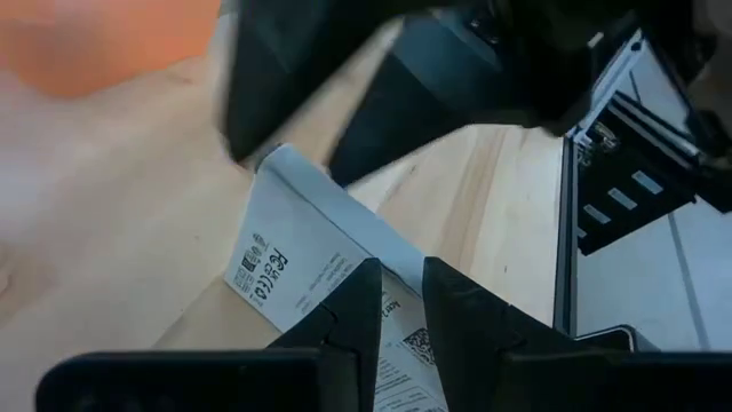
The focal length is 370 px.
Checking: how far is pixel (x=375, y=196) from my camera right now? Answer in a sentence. It's about 9.1 in away.
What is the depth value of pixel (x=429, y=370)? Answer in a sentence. It's about 4.8 in away.
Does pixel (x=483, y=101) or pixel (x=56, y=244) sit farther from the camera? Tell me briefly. Pixel (x=56, y=244), by depth.
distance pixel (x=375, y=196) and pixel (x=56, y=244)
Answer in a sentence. I get 6.1 in.
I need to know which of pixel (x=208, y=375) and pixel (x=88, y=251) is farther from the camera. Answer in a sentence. The farther one is pixel (x=88, y=251).
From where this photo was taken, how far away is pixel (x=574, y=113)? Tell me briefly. About 5.0 in from the camera.
